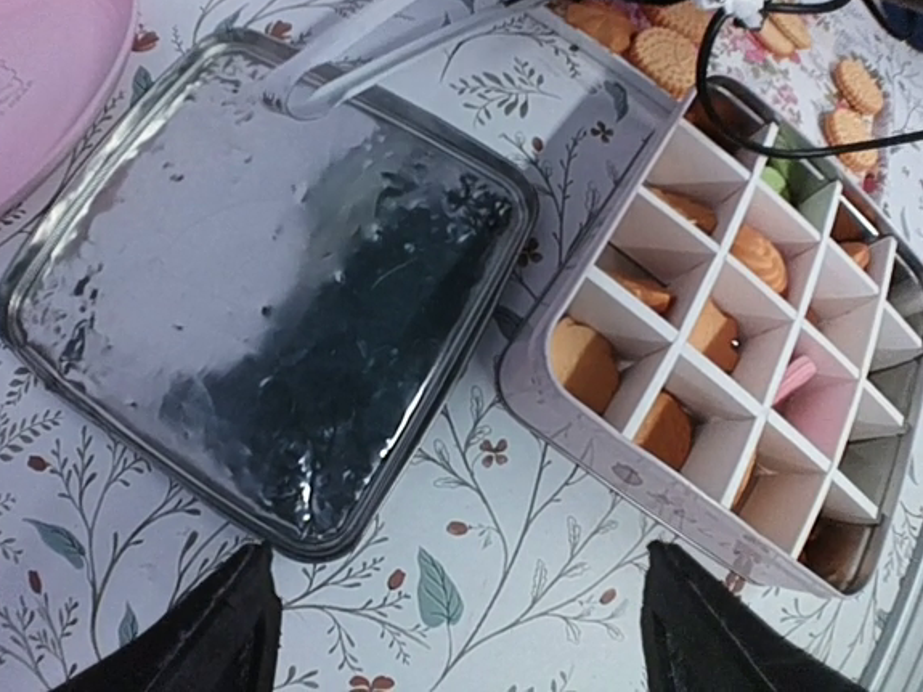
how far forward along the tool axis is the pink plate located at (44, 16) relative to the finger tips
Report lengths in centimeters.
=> roughly 20.6 cm
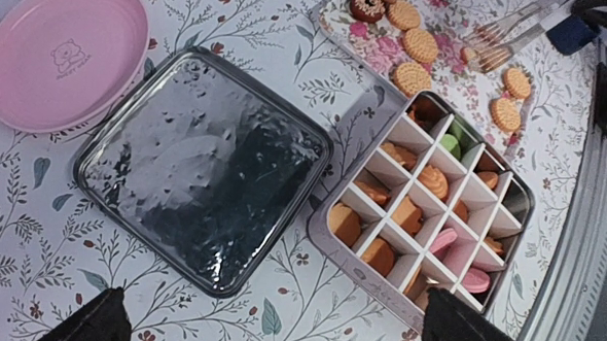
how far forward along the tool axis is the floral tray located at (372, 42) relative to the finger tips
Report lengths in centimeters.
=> roughly 34.6 cm
